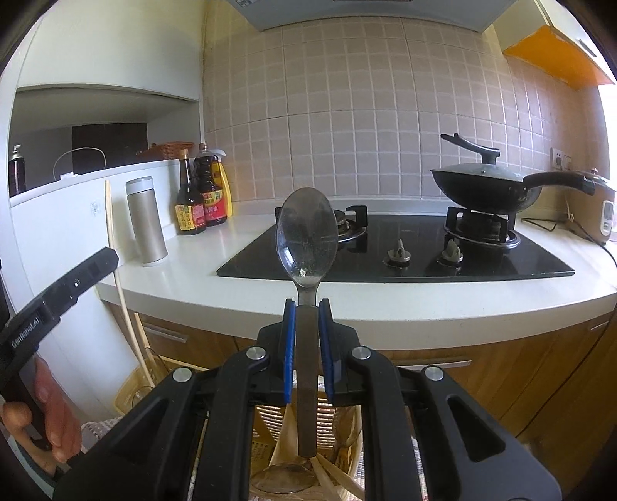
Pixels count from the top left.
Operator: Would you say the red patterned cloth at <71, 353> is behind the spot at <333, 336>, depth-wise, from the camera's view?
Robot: This photo doesn't show any red patterned cloth.
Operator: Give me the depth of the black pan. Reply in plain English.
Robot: 35.4 centimeters from the camera.
